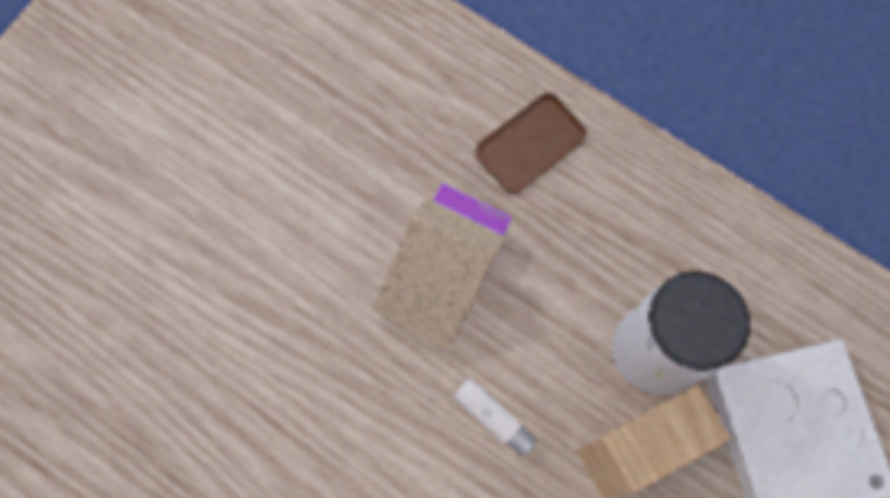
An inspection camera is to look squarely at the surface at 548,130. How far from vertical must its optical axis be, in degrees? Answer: 1
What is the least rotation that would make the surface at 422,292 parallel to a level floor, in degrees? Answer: 49
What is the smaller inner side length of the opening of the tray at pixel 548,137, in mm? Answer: 47
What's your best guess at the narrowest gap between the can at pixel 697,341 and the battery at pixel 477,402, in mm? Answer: 79
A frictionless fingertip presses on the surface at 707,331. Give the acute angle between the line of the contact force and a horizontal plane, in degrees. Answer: 90
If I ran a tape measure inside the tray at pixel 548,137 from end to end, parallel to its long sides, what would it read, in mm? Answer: 78
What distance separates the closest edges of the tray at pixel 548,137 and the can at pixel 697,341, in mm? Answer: 124
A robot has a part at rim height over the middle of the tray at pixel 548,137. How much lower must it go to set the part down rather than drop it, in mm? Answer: 8
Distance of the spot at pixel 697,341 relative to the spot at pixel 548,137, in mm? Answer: 230
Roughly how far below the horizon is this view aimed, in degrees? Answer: 75
